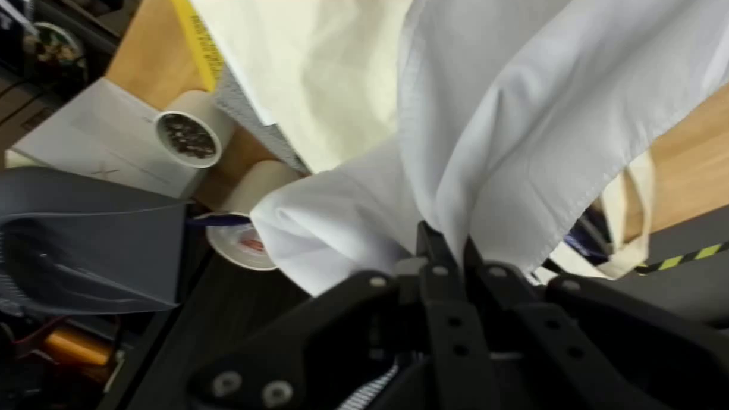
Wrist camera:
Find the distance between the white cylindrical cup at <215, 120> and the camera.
approximately 487mm
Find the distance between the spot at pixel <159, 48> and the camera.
approximately 482mm
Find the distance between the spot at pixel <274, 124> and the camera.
approximately 464mm
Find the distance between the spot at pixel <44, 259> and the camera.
approximately 493mm
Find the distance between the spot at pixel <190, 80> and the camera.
approximately 499mm
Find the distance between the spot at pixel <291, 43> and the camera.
approximately 407mm
